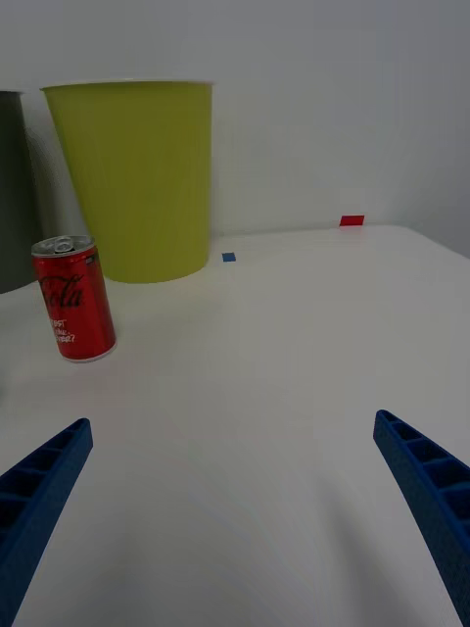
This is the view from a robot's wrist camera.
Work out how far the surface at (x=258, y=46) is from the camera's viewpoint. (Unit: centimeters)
about 56 centimeters
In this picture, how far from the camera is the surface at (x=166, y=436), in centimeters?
about 27 centimeters
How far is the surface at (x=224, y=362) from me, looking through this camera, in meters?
about 0.35 meters
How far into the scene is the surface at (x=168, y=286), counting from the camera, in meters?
about 0.50 meters
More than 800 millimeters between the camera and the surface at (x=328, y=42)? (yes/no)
no
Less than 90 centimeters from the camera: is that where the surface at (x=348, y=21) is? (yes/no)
yes
